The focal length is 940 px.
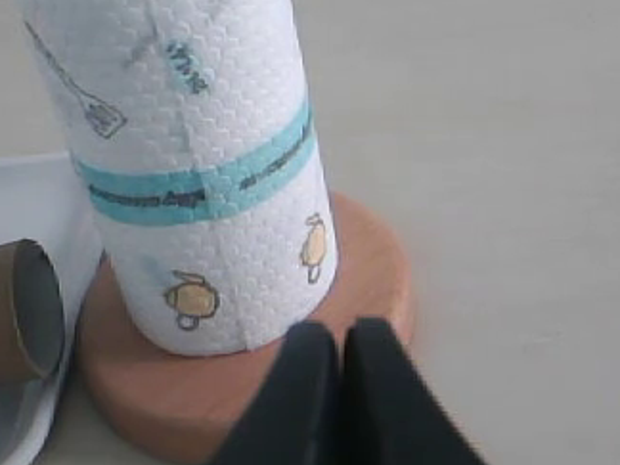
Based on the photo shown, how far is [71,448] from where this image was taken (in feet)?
1.14

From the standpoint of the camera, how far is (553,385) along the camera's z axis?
333 millimetres

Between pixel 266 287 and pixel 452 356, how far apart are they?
0.262 ft

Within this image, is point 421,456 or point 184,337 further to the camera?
point 184,337

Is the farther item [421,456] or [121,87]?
[121,87]

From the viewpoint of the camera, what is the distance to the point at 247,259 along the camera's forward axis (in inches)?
11.90

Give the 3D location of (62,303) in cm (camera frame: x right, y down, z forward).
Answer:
(-9.1, 2.6, 35.9)

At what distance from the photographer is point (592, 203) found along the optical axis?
401 mm

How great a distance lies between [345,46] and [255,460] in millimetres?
467

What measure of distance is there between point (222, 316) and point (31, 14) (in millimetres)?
120

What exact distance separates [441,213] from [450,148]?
0.05 meters

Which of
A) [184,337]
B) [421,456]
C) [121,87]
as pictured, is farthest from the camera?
[184,337]

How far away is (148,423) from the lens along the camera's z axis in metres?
0.33

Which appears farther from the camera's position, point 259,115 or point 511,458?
point 511,458

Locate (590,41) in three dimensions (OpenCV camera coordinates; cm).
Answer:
(15.2, -10.4, 50.0)

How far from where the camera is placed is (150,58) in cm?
24.4

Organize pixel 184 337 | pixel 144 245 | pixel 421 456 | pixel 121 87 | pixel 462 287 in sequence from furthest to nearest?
pixel 462 287, pixel 184 337, pixel 144 245, pixel 121 87, pixel 421 456

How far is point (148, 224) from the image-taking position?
0.29 m

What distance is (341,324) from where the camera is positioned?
33.8 cm

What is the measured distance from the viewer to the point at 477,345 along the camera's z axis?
1.157 feet

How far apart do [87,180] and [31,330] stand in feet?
0.23

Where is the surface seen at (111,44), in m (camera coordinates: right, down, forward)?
(-0.051, -0.048, 0.240)

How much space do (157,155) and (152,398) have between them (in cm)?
10.0
